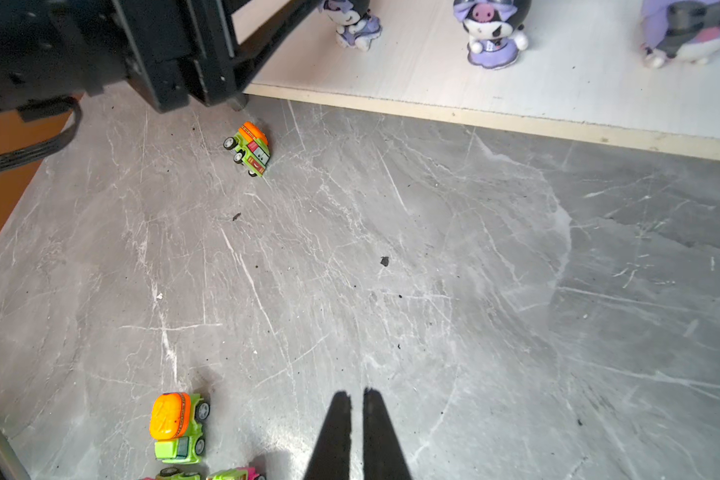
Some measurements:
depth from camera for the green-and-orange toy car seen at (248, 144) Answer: 0.33 m.
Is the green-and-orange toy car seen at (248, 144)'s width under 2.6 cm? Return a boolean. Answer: false
